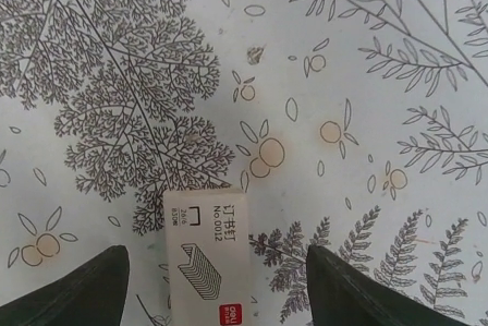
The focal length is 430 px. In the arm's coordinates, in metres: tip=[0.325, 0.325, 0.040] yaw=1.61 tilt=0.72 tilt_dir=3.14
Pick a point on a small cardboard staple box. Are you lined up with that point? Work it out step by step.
Small cardboard staple box: pixel (206, 221)
Going straight down, the gripper lands at: (215, 249)
Offset right in the image ≈ -0.004 m
Offset up in the image ≈ 0.010 m
Image right, in the arm's axes = (cos(yaw), sin(yaw)) = (cos(1.61), sin(1.61)) = (-0.039, 0.999)
Image up, in the arm's axes = (-sin(yaw), cos(yaw)) = (-0.999, -0.039)
Move = offset right · image right + offset up · image up = -0.004 · (-0.039, 0.999) + 0.010 · (-0.999, -0.039) = (-0.010, -0.004) m
Target = tip + move = (0.325, 0.325) + (-0.010, -0.004) = (0.315, 0.321) m
Length of the move = √((-0.010)² + (-0.004)²) = 0.011 m
Lined up (within 0.02 m)? 0.011 < 0.02, so yes
